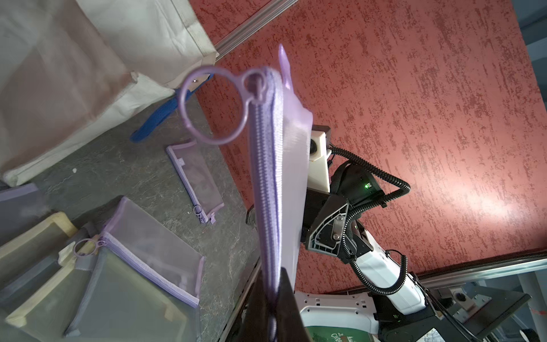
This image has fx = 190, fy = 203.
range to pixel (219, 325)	46 centimetres.
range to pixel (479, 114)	57 centimetres.
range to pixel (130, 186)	39 centimetres.
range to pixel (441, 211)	64 centimetres.
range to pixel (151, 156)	45 centimetres.
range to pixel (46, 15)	17 centimetres.
